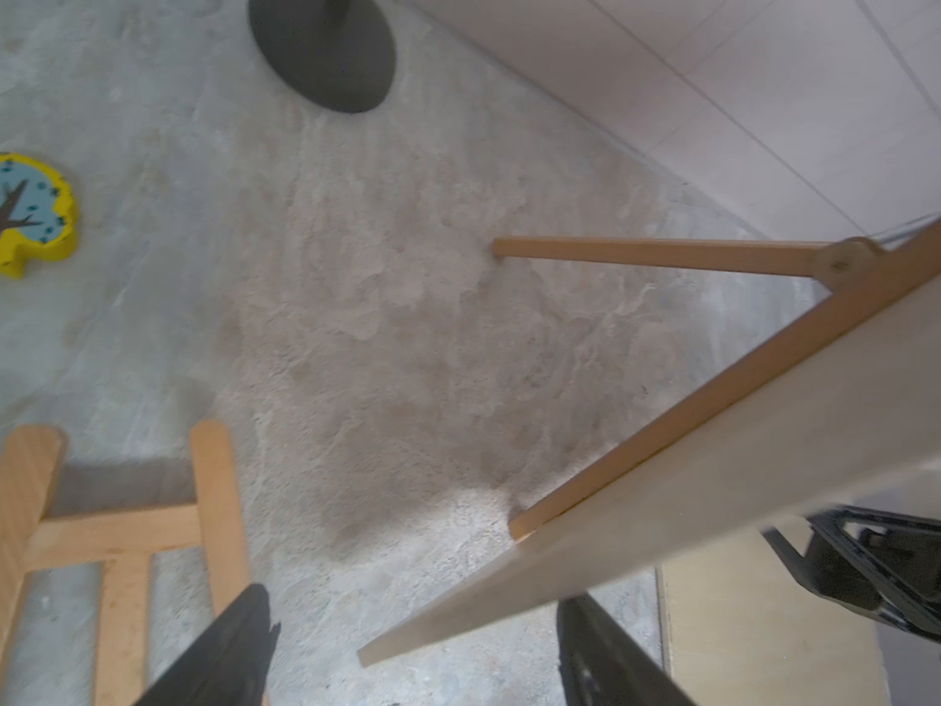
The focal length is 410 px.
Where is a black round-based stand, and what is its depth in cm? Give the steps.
Position in the image: (318, 23)
Endpoints: (259, 46), (394, 46)
Apparent size = 394 - 259 = 135 px
Actual size ≈ 10.6 cm
Depth = focal length * actual size / apparent size = 410 * 10.6 / 135 = 32.2 cm
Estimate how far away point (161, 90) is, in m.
0.254
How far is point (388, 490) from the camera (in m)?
0.271
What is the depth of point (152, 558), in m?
0.206
